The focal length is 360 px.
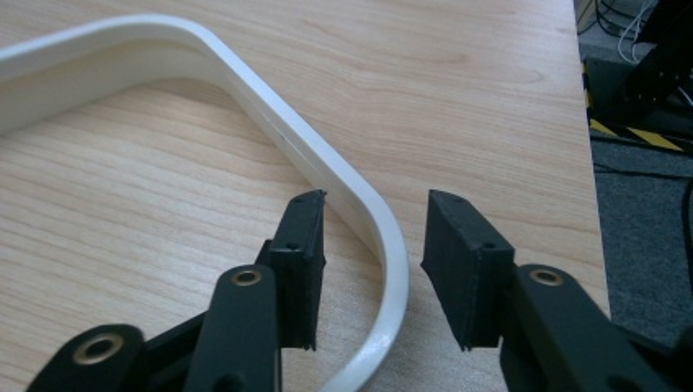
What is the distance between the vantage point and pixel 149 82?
178mm

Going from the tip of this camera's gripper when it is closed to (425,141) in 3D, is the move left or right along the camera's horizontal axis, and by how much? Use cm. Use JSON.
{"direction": "right", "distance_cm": 2.8}

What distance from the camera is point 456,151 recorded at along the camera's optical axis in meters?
0.161

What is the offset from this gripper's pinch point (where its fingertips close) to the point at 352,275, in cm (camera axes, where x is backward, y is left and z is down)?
(-1.4, 0.6, 2.2)

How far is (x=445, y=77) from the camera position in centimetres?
18.9

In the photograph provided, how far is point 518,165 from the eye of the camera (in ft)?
0.516

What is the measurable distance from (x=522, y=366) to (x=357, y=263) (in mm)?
70

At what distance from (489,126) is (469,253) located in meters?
0.116

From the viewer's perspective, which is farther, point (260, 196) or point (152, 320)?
point (260, 196)

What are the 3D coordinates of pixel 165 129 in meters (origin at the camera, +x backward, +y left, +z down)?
(-0.161, 0.082, -0.030)

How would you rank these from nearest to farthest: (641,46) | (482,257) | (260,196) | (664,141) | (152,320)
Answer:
(482,257)
(152,320)
(260,196)
(664,141)
(641,46)

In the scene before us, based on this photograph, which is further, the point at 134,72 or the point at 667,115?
the point at 667,115

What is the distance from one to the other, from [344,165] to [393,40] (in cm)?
12.6

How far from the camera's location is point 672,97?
107.2 centimetres

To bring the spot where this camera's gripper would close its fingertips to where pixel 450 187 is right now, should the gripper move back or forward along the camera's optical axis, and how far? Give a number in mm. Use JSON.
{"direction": "forward", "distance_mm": 37}

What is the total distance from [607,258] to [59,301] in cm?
101.6

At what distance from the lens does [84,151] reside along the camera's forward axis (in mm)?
153

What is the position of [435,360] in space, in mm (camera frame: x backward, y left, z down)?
(-113, -29, 52)

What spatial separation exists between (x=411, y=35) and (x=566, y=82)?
0.089 m

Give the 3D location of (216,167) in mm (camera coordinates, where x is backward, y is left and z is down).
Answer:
(-150, 55, -12)

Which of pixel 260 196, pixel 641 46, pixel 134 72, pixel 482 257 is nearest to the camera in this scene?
pixel 482 257

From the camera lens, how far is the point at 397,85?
18.4 centimetres

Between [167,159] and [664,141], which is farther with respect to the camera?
[664,141]

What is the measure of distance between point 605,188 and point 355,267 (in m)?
1.067

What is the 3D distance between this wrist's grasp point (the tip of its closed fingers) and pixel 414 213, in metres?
0.035

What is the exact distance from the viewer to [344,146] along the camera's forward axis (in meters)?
0.160

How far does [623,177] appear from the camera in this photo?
37.89 inches
